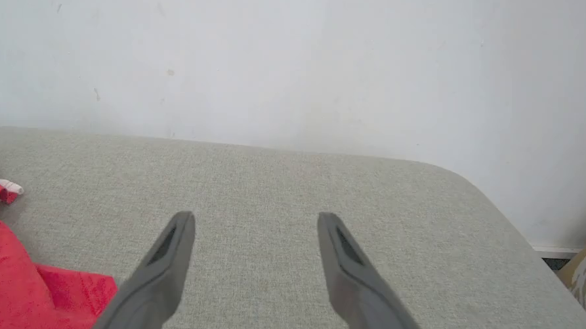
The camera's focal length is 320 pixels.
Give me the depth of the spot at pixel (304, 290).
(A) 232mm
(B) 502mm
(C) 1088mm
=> A
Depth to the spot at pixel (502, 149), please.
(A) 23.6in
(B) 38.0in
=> A
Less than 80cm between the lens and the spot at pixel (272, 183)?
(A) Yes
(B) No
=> A
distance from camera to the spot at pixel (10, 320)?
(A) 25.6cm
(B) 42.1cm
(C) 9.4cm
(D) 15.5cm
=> D
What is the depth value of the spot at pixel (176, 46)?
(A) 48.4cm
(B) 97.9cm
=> A
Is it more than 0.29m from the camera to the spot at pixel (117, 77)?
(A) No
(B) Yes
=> B
